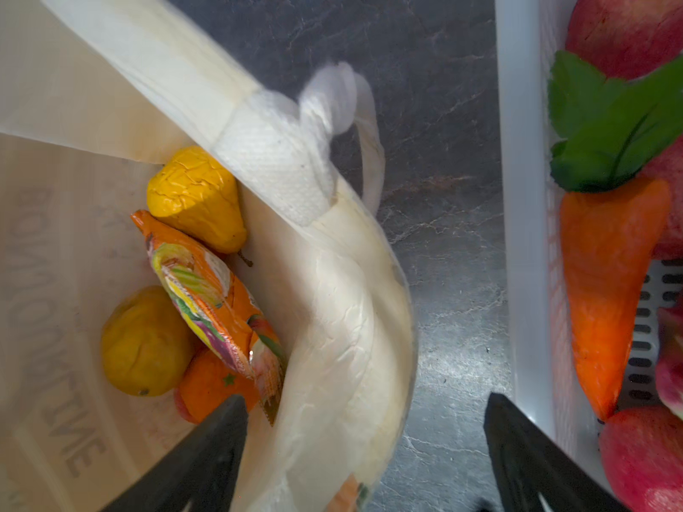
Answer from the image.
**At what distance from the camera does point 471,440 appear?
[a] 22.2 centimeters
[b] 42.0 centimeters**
a

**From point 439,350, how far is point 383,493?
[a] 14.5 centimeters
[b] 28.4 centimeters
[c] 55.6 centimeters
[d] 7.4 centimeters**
a

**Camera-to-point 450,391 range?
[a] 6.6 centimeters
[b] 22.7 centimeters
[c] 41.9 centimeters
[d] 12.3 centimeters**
b

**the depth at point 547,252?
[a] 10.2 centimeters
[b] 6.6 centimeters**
a

